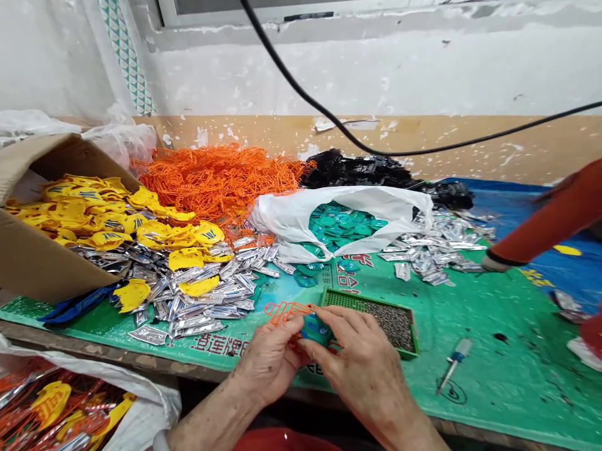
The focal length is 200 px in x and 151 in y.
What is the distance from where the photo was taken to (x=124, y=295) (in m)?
0.300

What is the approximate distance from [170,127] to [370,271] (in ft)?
3.283

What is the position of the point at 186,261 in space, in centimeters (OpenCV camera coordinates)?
(-23.7, 9.9, 37.6)

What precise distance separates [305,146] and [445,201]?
562 millimetres

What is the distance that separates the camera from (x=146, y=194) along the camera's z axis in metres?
0.465

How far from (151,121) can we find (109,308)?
89.6 centimetres

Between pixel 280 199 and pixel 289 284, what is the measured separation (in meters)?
0.281

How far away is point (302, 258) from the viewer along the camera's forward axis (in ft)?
1.463

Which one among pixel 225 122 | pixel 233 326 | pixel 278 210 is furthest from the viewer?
pixel 225 122

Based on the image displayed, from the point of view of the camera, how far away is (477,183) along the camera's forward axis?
95.5 centimetres

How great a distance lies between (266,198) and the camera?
558 mm

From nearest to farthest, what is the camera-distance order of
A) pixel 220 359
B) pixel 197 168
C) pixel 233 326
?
pixel 220 359, pixel 233 326, pixel 197 168

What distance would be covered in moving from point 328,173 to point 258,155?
27.0 centimetres

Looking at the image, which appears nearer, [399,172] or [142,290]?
[142,290]

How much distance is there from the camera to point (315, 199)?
50.5 centimetres

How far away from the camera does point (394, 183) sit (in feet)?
2.299

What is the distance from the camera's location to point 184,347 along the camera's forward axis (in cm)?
26.9

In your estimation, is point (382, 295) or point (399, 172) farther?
point (399, 172)

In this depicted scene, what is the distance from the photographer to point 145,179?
0.542 m

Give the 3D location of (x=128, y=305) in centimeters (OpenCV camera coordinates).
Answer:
(-29.3, 18.4, 28.6)

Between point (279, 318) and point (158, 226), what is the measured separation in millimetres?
384

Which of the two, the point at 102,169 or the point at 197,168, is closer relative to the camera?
the point at 102,169

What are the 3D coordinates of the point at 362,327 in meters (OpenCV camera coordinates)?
(0.065, 0.148, 0.231)
